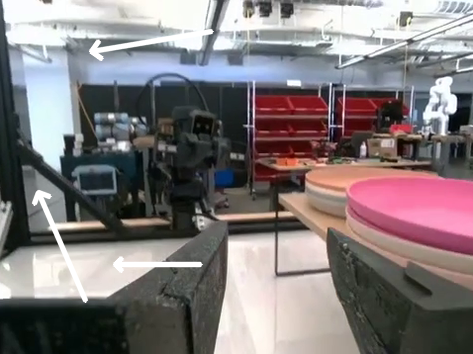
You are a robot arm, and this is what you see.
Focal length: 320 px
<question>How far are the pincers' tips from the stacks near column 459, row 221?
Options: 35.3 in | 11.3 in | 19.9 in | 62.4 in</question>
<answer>11.3 in</answer>
